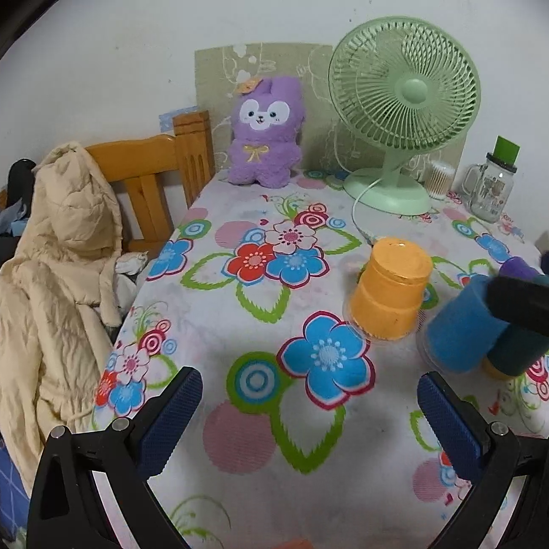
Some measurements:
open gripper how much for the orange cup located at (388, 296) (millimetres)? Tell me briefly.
It's about 58 millimeters across.
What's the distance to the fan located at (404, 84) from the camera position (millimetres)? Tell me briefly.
About 226 millimeters from the camera.
